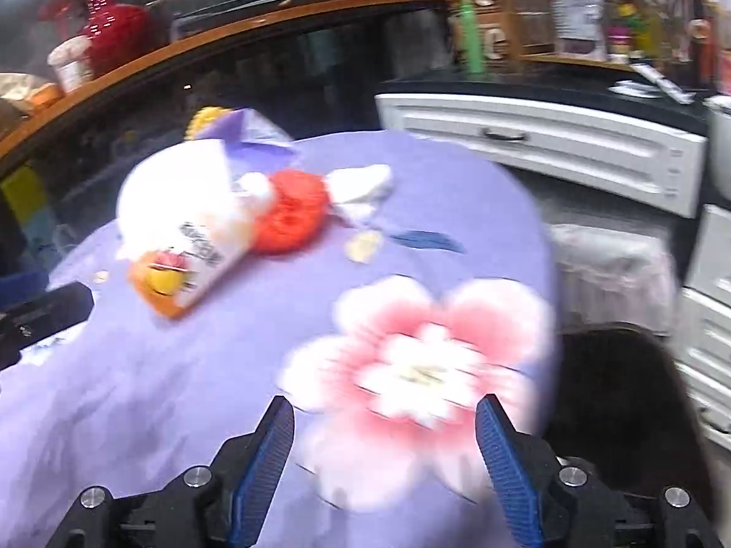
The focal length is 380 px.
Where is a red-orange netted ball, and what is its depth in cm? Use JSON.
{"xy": [291, 213], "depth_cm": 31.5}
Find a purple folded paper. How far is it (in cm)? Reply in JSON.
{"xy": [254, 138], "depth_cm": 36.9}
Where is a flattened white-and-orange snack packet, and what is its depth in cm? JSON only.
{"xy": [186, 271], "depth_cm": 26.7}
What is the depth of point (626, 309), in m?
0.65
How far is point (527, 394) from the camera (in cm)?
17.9
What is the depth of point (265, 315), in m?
0.27
